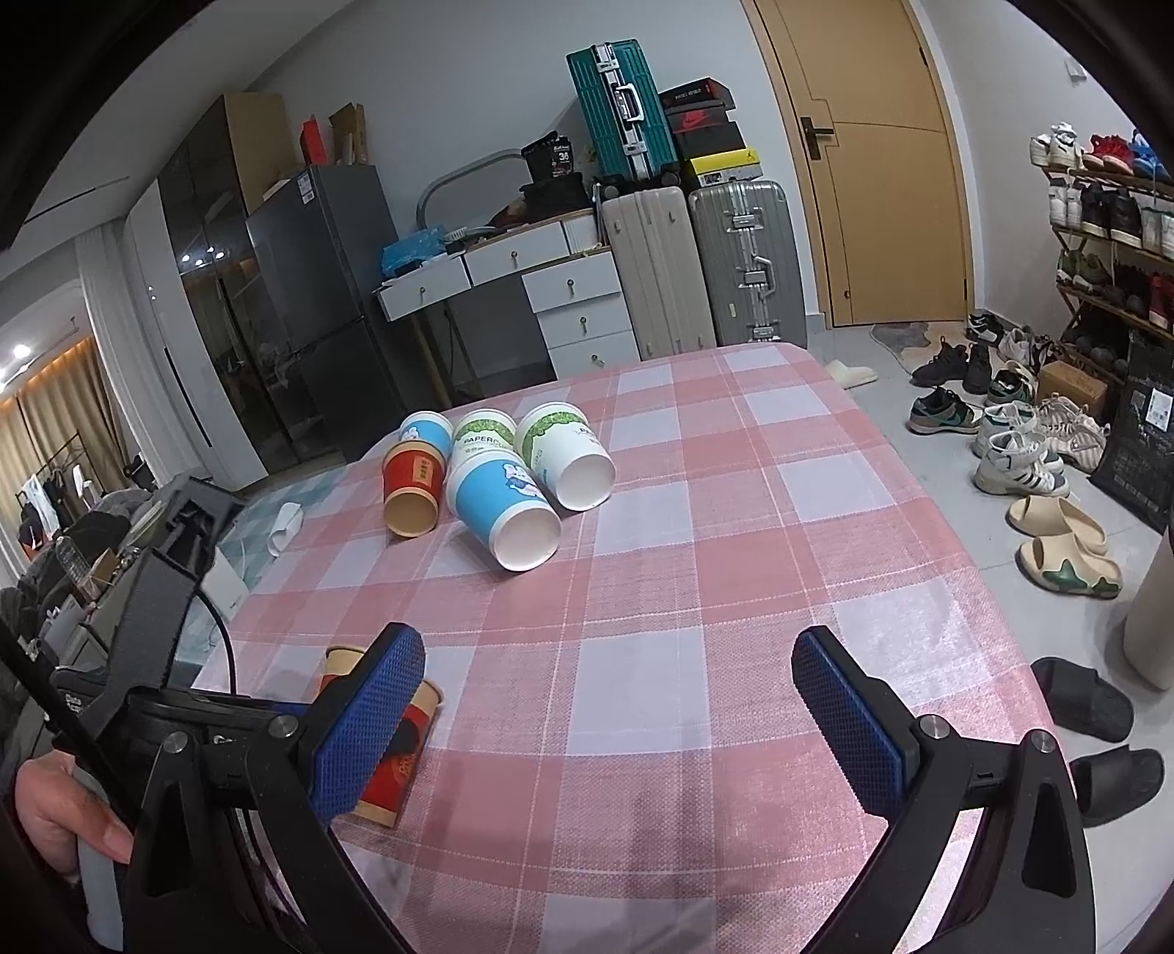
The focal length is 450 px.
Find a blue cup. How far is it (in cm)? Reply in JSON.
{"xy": [491, 492], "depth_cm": 31.5}
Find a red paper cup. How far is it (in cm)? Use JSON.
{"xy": [413, 465], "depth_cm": 40.9}
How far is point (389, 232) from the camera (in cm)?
172.6
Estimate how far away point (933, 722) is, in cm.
6.2
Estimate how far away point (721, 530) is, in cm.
30.5
